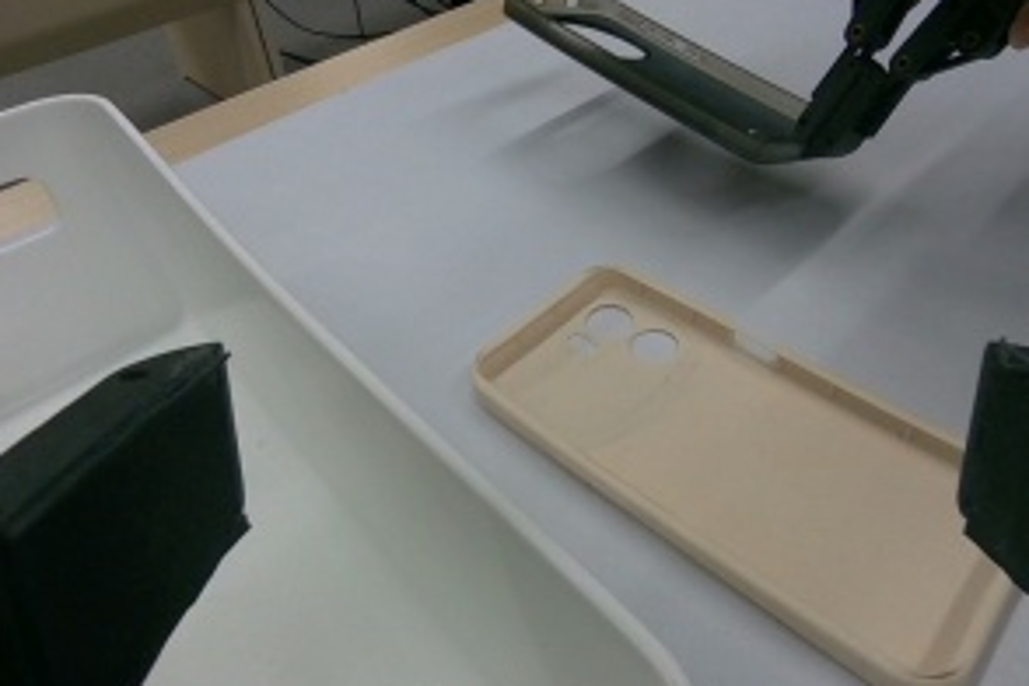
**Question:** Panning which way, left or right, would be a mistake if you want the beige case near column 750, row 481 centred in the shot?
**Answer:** left

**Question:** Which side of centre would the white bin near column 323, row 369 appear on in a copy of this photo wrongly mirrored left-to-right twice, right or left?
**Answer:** left

